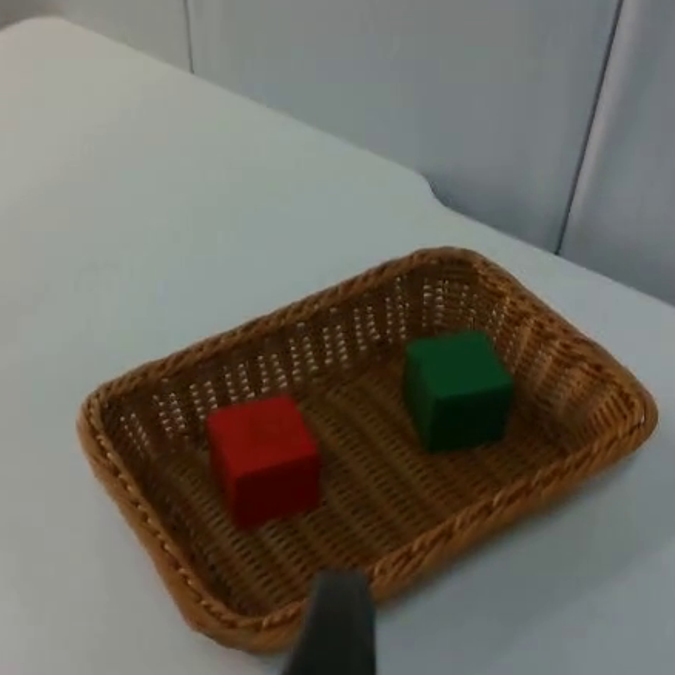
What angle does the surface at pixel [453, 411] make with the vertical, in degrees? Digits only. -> 0
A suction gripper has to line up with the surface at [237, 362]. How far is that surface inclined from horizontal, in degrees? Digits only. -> 77
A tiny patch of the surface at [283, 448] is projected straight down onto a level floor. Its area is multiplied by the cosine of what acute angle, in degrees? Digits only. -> 2
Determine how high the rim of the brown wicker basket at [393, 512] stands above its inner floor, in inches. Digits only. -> 2
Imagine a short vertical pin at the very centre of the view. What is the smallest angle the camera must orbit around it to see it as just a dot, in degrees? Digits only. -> 47
